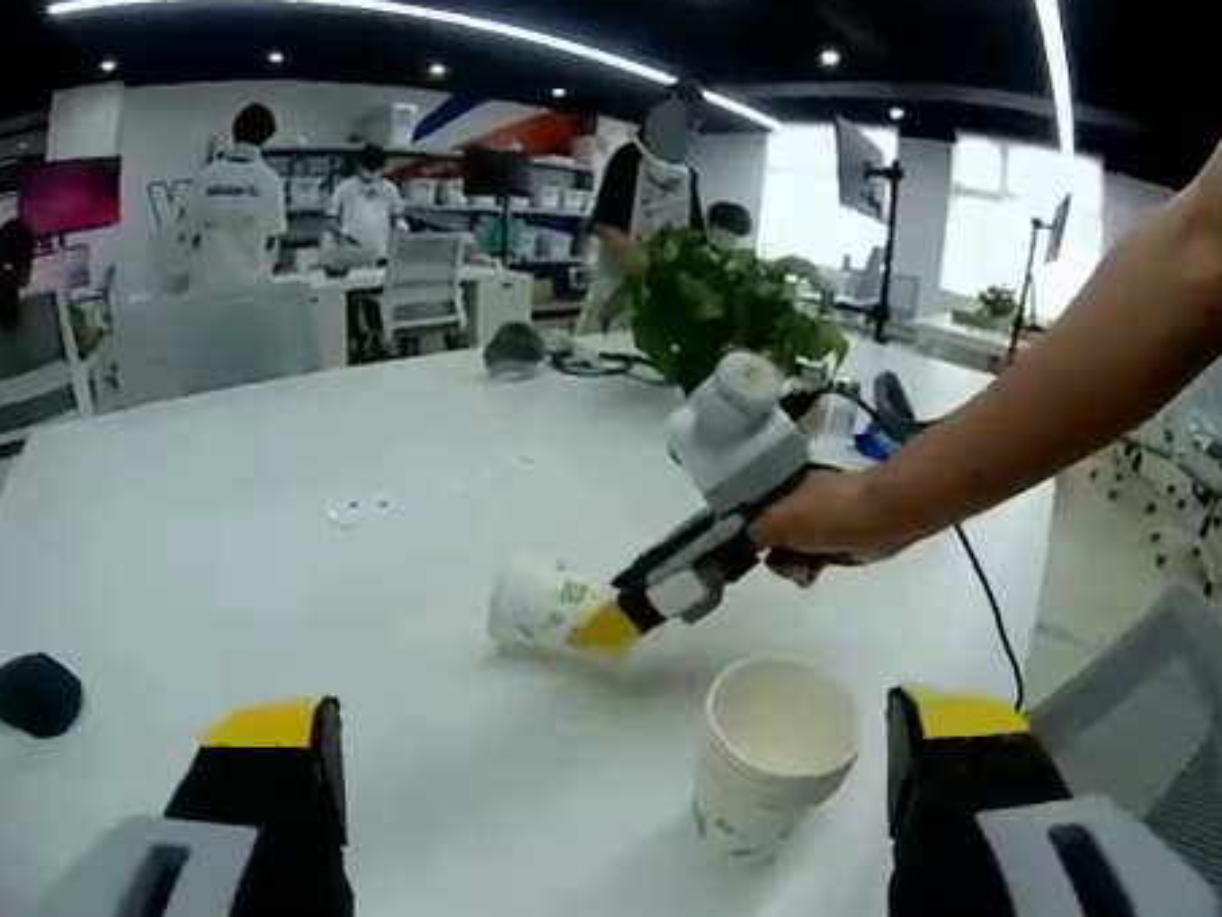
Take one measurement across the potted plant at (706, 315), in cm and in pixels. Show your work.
Real span: about 39.0 cm
Opposite edges: (616, 291), (845, 352)
Span in pixels = sqrt((845 - 616)^2 + (352 - 291)^2) = 237 px
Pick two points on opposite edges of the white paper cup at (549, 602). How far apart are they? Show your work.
Real span: about 6.1 cm
Opposite edges: (546, 649), (553, 560)
Span in pixels = sqrt((553 - 546)^2 + (649 - 560)^2) = 89 px
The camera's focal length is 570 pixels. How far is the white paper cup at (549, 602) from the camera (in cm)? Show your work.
Depth = focal length * real span / span in pixels = 570 * 6.1 / 89 = 39.1 cm
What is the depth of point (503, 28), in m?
3.40
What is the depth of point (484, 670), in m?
0.37
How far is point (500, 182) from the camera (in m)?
4.03
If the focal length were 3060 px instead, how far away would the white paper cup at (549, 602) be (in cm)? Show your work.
Depth = focal length * real span / span in pixels = 3060 * 6.1 / 89 = 209.7 cm
